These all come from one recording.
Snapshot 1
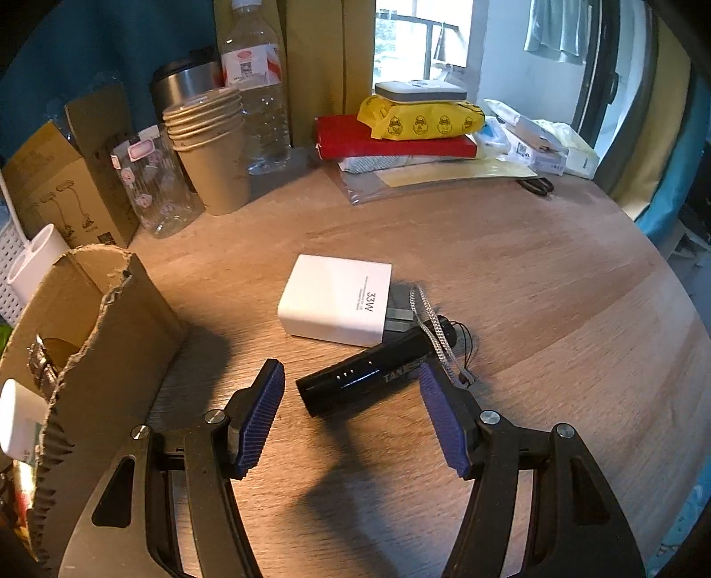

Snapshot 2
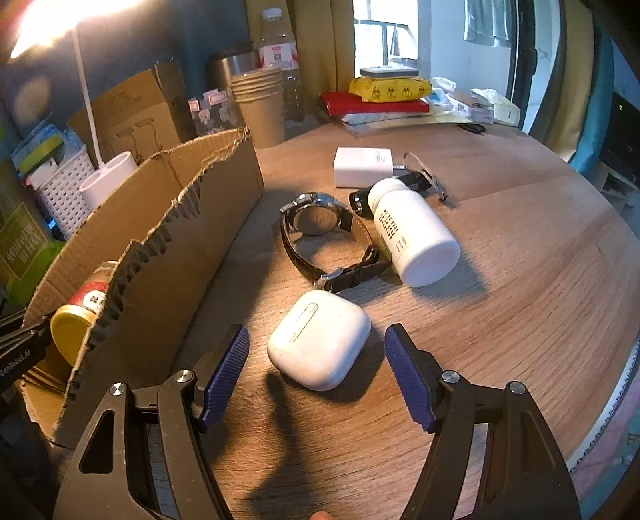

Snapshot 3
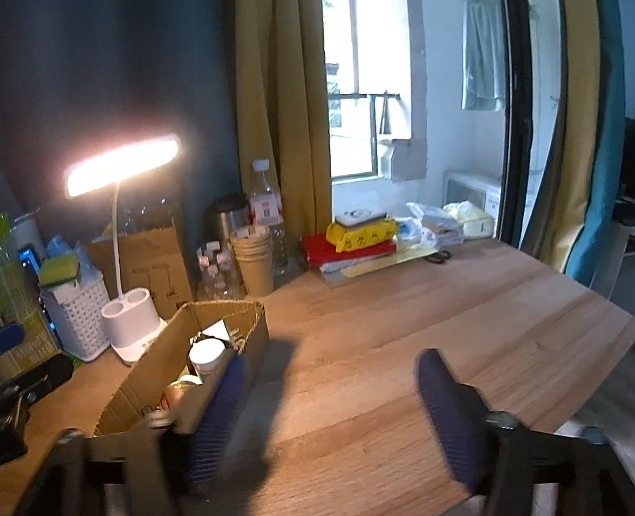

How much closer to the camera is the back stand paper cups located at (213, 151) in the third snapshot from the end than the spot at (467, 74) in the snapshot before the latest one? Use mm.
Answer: 1304 millimeters
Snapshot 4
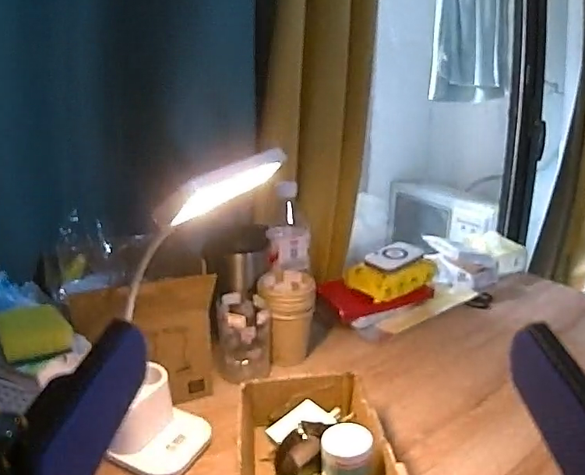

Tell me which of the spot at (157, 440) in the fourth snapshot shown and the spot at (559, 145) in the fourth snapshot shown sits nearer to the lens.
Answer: the spot at (157, 440) in the fourth snapshot shown
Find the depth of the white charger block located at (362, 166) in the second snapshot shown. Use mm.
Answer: 216 millimeters
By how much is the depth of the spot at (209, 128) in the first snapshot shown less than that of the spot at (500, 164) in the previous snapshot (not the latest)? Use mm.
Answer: 2053 millimeters
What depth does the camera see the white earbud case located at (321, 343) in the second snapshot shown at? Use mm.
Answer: 118 millimeters
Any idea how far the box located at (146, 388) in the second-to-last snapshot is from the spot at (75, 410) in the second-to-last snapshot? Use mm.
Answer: 142 millimeters
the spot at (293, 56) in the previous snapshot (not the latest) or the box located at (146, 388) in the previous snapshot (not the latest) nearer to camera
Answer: the box located at (146, 388) in the previous snapshot (not the latest)
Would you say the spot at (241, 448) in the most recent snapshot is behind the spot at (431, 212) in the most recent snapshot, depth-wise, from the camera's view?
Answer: no
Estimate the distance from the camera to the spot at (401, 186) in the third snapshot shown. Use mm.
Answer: 2486 millimeters
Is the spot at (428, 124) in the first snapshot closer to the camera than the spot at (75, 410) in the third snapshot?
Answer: yes
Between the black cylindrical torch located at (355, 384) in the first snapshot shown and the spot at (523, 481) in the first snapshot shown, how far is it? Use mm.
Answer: 110 millimeters
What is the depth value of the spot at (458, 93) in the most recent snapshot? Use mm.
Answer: 2053 millimeters
